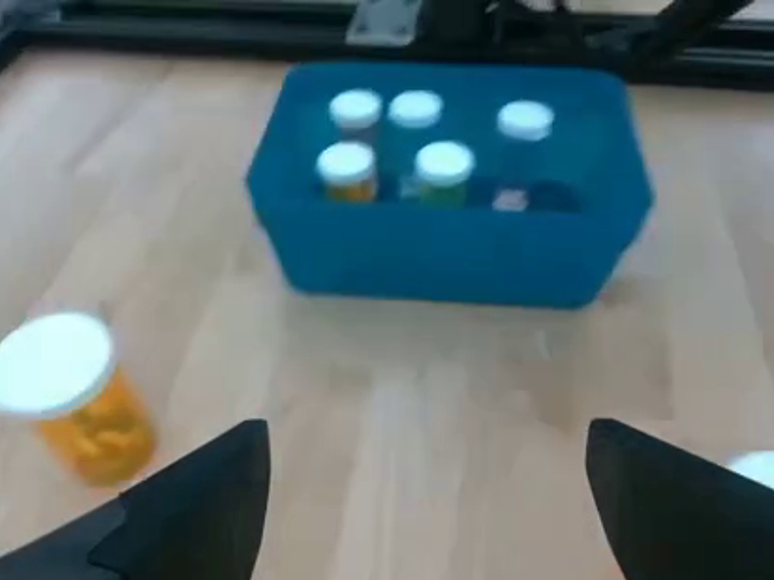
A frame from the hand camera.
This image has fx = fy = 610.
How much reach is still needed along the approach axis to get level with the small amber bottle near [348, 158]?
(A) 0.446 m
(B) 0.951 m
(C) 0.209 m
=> C
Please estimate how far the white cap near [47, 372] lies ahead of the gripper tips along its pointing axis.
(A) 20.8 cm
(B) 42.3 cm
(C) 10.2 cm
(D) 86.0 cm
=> C
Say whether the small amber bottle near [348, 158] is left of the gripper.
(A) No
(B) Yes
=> B
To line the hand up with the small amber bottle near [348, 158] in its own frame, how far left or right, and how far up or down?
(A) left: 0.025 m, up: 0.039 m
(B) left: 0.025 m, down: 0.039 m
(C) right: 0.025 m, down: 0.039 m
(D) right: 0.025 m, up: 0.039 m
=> A
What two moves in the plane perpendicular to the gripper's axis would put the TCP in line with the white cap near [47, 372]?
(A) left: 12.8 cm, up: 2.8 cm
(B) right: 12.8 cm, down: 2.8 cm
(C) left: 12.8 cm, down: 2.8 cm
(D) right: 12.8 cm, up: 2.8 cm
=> C
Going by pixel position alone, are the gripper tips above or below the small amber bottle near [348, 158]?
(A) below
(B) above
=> A
